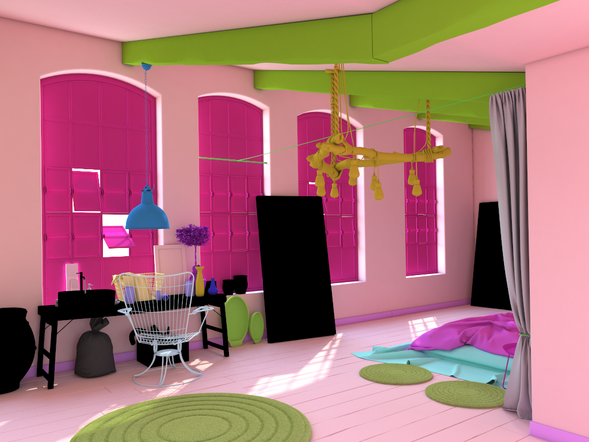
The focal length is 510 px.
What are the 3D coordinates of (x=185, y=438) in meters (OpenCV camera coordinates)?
(-0.84, 1.63, 3.93)

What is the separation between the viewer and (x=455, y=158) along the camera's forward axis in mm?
10880

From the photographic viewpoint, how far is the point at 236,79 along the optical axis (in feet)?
25.1

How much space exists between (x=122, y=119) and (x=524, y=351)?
5.54 m

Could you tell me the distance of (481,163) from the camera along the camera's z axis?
11.1 meters

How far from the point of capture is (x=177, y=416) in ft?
14.5

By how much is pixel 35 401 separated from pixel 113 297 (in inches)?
51.6

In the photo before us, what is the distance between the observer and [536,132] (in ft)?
13.1

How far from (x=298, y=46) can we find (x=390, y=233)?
6415 millimetres

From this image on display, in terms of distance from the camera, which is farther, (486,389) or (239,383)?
(239,383)

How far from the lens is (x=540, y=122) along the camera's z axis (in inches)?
155

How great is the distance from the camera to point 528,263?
415cm

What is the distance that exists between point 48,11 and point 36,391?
12.6ft

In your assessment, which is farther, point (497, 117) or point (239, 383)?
point (239, 383)

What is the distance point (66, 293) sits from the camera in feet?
19.1

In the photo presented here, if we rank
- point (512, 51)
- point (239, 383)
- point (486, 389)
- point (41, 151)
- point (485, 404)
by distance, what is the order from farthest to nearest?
1. point (41, 151)
2. point (239, 383)
3. point (486, 389)
4. point (485, 404)
5. point (512, 51)

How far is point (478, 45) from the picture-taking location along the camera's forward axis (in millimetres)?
3606

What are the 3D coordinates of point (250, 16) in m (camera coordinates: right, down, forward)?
(-0.32, -1.53, 3.72)

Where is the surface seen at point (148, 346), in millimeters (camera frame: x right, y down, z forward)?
(-1782, 1464, 6235)

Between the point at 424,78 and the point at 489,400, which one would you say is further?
the point at 424,78

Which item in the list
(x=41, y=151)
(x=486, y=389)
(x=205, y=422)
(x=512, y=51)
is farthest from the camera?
(x=41, y=151)

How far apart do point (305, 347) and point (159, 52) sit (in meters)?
4.26

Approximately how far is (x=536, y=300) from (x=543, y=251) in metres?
0.38
